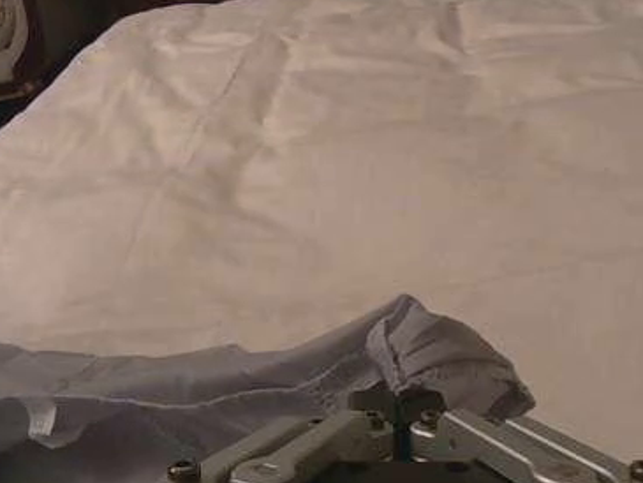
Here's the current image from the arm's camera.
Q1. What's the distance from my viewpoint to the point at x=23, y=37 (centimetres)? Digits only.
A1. 297.2

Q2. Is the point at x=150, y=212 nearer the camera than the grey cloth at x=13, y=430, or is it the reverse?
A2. grey cloth at x=13, y=430

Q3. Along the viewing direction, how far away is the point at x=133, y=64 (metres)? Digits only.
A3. 1.333

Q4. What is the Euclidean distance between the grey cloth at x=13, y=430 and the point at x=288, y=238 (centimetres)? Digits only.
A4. 34.0

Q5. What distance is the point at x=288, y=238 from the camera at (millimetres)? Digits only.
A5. 652

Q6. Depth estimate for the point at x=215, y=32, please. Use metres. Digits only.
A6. 1.414

